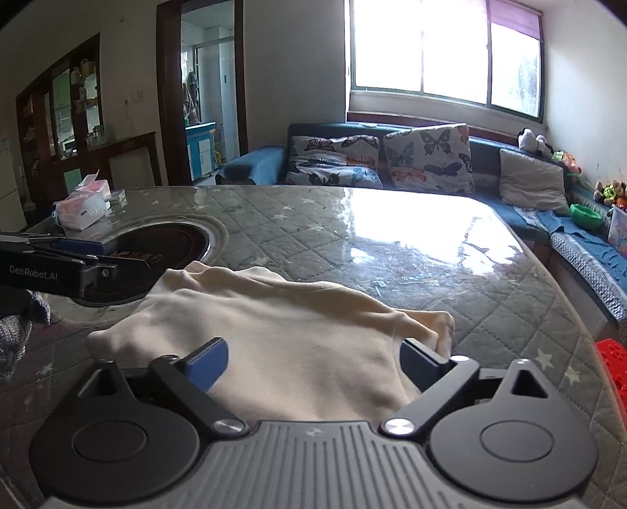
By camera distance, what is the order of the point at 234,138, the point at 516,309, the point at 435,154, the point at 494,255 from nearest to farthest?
1. the point at 516,309
2. the point at 494,255
3. the point at 435,154
4. the point at 234,138

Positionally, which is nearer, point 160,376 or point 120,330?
point 160,376

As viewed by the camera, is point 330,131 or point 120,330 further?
point 330,131

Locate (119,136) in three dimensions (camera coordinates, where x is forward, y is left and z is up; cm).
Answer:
(221.7, 194.1, 139.1)

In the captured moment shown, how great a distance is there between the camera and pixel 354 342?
0.20 metres

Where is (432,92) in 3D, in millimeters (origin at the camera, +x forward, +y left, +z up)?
(2217, -1146, 1733)

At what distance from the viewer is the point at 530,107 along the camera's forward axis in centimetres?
197.4

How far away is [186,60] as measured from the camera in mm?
2912

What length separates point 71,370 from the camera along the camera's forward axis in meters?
0.19

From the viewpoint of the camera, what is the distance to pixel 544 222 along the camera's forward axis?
1.32 meters

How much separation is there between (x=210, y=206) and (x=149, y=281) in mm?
250

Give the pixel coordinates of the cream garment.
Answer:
[282,337]

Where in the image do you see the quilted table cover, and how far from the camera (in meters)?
(451, 282), 0.302 meters

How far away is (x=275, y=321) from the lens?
0.747 feet

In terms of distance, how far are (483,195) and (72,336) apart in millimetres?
2109

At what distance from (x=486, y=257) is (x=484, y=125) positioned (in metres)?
2.65

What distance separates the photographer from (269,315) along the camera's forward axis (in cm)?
23.4

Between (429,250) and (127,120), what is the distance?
3.02 metres

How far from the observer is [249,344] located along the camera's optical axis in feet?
0.66
